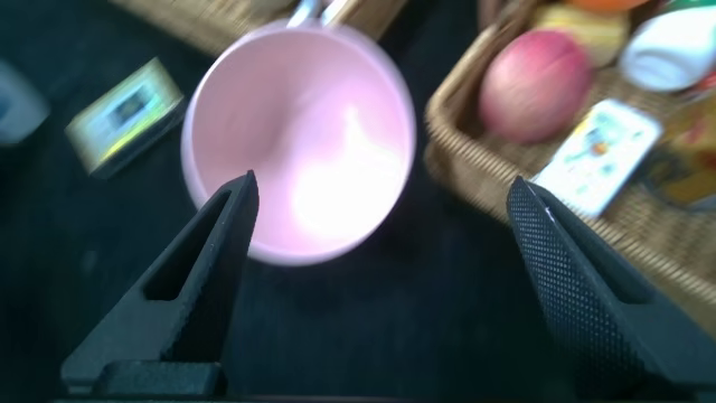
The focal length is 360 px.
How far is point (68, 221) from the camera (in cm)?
32.8
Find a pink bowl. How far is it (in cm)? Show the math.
Location: (302, 115)
Edges: (217, 61), (385, 216)
Span in pixels = sqrt((385 - 217)**2 + (216 - 61)**2) = 229 px
Actual span ~ 15.0 cm
Depth = focal length * actual span / span in pixels = 360 * 15.0 / 229 = 23.6 cm
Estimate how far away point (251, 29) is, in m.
0.277
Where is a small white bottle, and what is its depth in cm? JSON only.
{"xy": [667, 61], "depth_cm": 24.7}
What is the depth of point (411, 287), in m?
0.268
